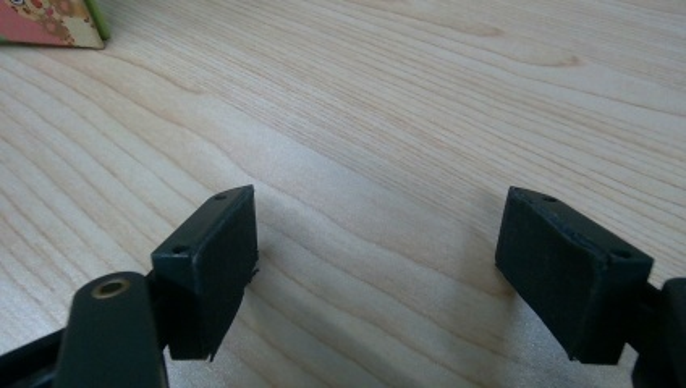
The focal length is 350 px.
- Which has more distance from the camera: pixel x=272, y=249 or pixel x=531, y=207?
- pixel x=272, y=249
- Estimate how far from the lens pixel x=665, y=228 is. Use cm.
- 10.7 cm
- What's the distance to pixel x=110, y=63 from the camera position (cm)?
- 14.4 cm
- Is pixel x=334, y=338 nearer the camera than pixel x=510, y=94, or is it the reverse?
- pixel x=334, y=338
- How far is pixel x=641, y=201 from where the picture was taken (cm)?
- 11.2 cm
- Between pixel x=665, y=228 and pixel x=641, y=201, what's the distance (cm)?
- 1.0 cm
